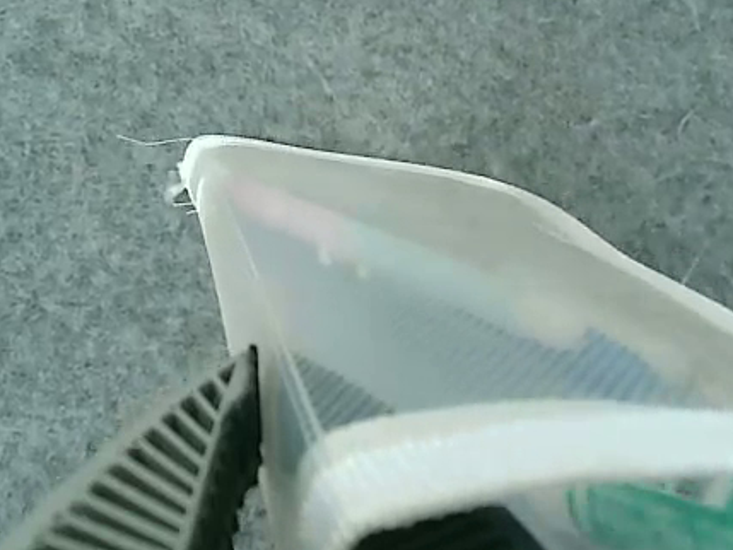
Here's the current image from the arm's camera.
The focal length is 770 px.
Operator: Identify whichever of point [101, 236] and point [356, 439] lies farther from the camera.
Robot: point [101, 236]
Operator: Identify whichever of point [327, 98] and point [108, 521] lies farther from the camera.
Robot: point [327, 98]
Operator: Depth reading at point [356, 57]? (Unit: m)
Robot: 0.264 m
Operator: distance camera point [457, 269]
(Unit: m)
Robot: 0.259 m
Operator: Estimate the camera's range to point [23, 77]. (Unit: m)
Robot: 0.244 m
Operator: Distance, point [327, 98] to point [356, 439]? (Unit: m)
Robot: 0.179 m
